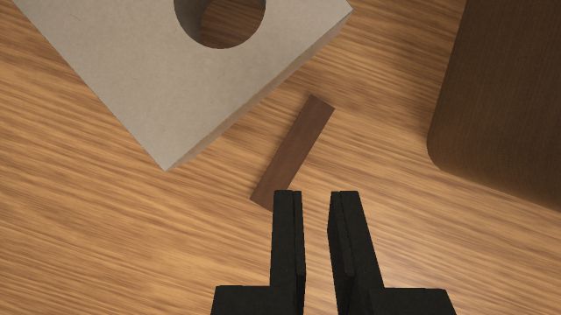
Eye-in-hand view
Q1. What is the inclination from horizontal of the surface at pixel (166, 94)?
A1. Roughly 0 degrees.

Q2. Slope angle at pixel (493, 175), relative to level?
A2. Roughly 90 degrees.

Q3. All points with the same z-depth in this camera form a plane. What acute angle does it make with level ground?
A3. Roughly 7 degrees.

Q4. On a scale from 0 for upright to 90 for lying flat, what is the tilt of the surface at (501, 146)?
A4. Roughly 0 degrees.

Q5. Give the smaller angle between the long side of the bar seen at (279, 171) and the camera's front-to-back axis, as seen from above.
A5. Roughly 27 degrees.

